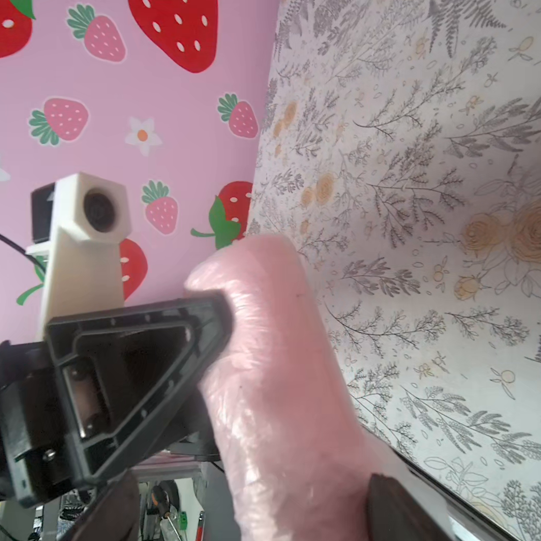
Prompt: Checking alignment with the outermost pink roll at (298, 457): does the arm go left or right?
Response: right

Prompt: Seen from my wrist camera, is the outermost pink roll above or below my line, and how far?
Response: up 0.5 centimetres

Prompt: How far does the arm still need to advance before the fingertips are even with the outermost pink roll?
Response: 1.0 centimetres

